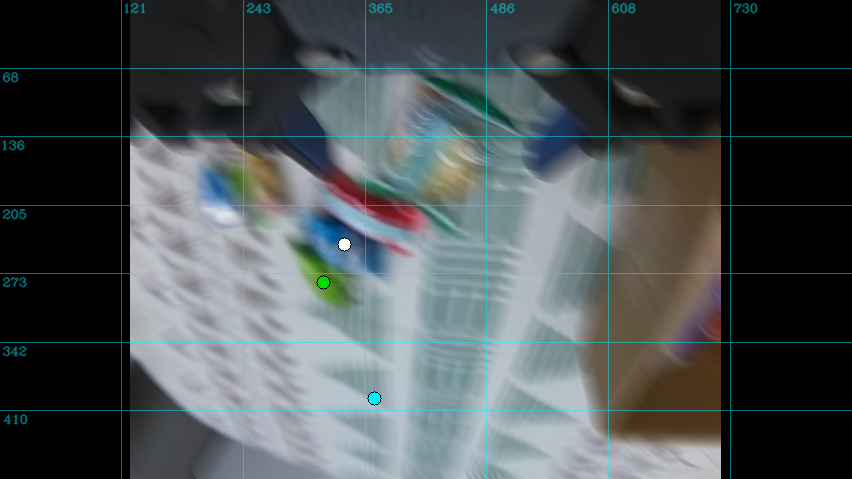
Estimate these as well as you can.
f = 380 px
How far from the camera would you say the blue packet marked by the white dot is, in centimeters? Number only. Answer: 22.7
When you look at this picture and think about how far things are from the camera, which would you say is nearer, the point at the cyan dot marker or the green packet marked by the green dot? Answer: green packet marked by the green dot
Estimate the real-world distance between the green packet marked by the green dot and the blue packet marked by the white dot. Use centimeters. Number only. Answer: 3.4
